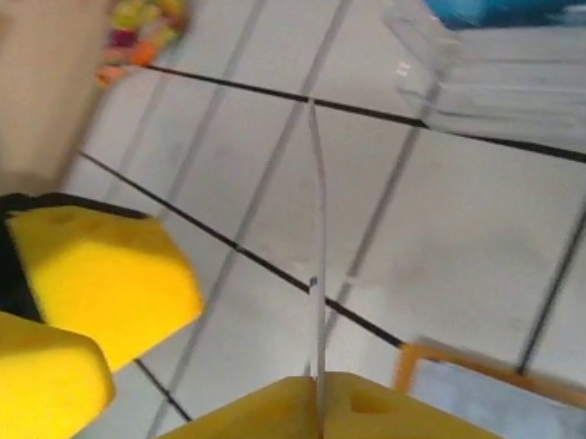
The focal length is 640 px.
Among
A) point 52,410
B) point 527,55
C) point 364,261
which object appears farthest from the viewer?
point 364,261

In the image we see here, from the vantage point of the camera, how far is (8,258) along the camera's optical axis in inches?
7.43

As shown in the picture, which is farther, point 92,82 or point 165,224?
point 92,82

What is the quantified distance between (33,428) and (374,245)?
210 millimetres

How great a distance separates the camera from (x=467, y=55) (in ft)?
0.968

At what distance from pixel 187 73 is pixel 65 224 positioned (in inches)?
13.93

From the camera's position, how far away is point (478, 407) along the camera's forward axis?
236 mm

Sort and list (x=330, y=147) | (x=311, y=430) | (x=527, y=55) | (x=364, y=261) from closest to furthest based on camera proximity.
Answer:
1. (x=311, y=430)
2. (x=527, y=55)
3. (x=364, y=261)
4. (x=330, y=147)

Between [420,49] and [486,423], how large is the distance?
7.41 inches

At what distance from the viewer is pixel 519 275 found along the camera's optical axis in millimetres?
251

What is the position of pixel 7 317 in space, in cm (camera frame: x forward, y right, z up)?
(13.3, -5.9, -2.0)

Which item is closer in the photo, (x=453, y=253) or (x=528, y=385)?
(x=528, y=385)

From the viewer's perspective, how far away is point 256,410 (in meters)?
0.080

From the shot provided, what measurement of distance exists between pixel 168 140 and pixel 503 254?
1.028 feet

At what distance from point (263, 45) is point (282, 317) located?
0.202m

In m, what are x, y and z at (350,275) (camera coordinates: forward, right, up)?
(0.318, 0.028, -0.028)

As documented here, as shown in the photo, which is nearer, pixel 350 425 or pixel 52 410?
pixel 350 425

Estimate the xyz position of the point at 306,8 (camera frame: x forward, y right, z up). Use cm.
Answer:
(41.9, 0.9, 14.2)

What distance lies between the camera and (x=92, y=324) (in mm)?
184

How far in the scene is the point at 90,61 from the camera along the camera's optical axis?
692 mm

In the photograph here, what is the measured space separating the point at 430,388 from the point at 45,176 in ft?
1.841

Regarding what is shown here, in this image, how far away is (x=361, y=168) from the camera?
0.334 metres

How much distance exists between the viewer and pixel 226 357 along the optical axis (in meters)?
0.366
